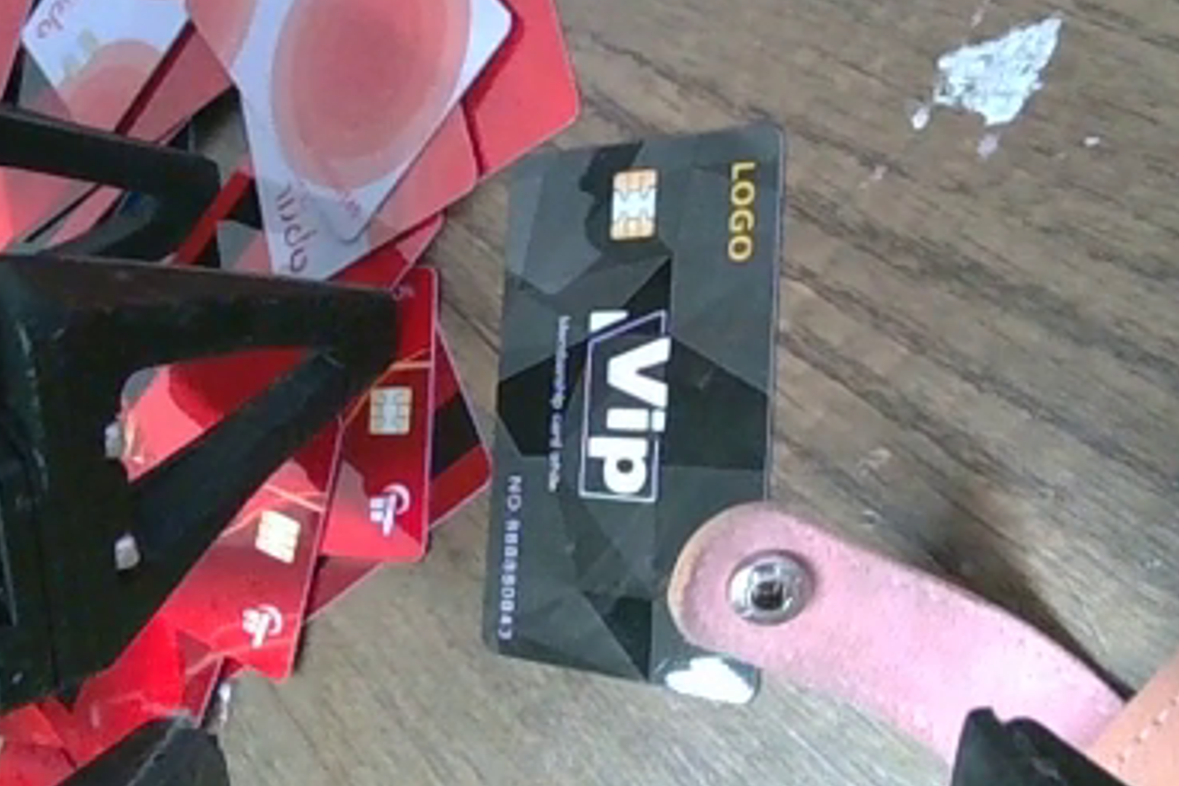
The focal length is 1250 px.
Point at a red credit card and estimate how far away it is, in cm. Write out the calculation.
Position in the image: (378, 519)
Opposite edges: (370, 557), (430, 269)
Size in the image = sqrt((430 - 370)^2 + (557 - 269)^2) = 294 px
Actual size: about 5.4 cm
Depth = focal length * actual size / size in the image = 1250 * 5.4 / 294 = 23.0 cm
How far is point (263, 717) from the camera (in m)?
0.248
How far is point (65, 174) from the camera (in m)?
0.245
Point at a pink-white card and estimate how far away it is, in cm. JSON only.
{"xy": [353, 27], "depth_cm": 24.7}
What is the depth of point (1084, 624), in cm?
15.2
